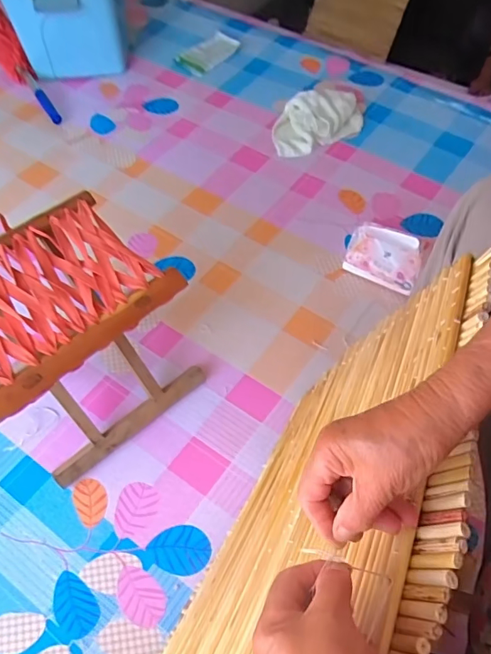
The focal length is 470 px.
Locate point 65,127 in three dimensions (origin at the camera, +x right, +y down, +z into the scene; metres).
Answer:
(-0.407, -0.439, 1.128)

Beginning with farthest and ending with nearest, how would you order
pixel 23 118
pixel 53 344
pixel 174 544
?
pixel 23 118 → pixel 174 544 → pixel 53 344

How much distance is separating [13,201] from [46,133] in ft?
0.629

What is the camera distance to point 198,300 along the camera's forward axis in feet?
2.911

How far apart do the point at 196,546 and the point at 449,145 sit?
96.9 cm

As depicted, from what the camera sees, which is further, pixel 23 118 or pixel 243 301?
pixel 23 118

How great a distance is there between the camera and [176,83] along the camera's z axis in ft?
4.004

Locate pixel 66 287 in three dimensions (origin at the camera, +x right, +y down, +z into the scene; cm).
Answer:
(-22.2, -4.5, 59.0)

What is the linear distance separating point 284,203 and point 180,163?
0.262 metres

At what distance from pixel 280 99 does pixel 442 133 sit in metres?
0.368

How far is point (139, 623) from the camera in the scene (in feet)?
1.890

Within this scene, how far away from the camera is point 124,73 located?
4.024 ft

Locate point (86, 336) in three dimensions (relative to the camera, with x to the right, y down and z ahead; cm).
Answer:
(-18.5, 1.4, 54.6)

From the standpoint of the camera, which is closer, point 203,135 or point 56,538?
point 56,538

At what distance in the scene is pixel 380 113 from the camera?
1130 mm

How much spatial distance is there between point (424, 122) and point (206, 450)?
2.873ft

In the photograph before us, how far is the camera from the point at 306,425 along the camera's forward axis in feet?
2.001

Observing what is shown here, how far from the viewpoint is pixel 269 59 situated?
4.112ft

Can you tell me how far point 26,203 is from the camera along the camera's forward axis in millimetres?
1045

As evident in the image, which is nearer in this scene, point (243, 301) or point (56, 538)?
point (56, 538)

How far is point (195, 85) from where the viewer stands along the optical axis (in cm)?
121.5

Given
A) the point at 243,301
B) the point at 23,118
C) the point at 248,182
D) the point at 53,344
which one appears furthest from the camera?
the point at 23,118

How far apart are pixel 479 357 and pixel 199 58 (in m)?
1.251
